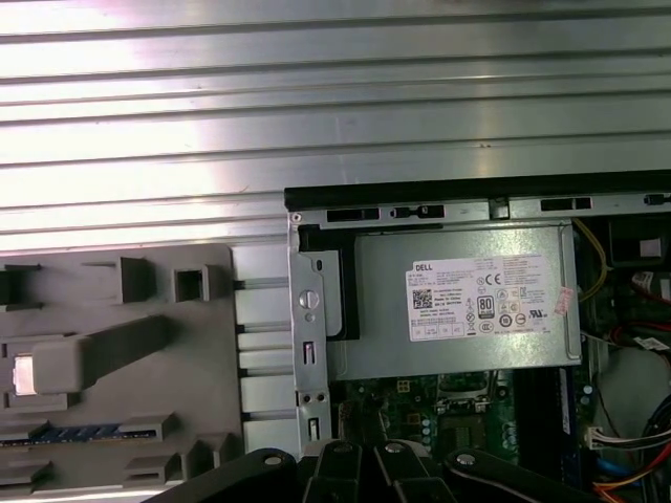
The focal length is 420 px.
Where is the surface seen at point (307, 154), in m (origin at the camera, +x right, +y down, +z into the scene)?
(-0.024, -0.095, 0.385)

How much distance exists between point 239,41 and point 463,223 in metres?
0.295

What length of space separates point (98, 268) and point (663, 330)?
465 millimetres

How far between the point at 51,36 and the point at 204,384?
0.354 metres

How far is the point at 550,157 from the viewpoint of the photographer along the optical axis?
0.388 metres

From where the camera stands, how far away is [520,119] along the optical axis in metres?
0.388

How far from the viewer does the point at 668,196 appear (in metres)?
0.217

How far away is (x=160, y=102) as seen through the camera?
0.385m

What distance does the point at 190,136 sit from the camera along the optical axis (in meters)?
0.384

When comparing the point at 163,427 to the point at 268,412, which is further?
the point at 268,412

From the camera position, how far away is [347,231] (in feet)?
0.703

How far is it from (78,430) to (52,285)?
130 millimetres

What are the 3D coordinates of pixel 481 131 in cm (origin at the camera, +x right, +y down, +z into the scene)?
(13.8, -11.8, 38.8)

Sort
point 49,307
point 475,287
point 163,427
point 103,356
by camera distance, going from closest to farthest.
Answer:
1. point 475,287
2. point 103,356
3. point 163,427
4. point 49,307

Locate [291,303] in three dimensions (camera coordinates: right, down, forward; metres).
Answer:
(-0.021, 0.023, 0.208)

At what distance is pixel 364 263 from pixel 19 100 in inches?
14.97

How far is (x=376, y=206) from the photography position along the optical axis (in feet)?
0.702

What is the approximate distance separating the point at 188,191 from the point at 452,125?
253mm

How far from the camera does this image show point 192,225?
381 mm

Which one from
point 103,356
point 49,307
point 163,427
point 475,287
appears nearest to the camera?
point 475,287

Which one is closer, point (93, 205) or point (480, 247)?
point (480, 247)

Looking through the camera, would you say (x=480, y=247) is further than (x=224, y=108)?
No

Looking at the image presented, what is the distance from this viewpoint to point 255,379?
0.377 m
